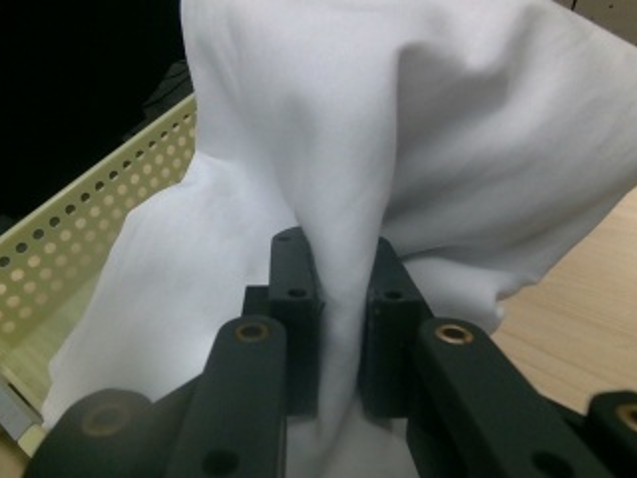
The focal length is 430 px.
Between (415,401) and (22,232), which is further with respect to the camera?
(22,232)

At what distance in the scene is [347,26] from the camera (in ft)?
0.32

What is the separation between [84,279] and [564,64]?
374mm

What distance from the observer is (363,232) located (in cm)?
8.6

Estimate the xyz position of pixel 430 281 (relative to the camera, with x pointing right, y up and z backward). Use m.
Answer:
(0.030, -0.012, -0.121)

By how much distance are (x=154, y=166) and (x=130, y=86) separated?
144.6 cm

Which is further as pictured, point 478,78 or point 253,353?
point 478,78

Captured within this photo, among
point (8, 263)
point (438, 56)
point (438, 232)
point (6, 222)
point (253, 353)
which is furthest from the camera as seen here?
point (6, 222)

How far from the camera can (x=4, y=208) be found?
128.0 centimetres

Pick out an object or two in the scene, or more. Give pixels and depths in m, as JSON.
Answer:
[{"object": "white cloth", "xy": [423, 150], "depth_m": 0.095}, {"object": "basket", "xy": [54, 269], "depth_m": 0.333}]

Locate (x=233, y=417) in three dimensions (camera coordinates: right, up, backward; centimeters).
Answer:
(-1.0, -2.2, -5.3)

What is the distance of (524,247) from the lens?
0.13 m

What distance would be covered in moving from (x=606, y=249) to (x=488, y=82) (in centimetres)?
31.4

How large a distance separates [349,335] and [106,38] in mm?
1683

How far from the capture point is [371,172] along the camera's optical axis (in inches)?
3.41

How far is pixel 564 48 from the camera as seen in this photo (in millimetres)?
98

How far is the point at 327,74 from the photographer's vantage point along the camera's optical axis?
91 millimetres

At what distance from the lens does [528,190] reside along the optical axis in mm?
99
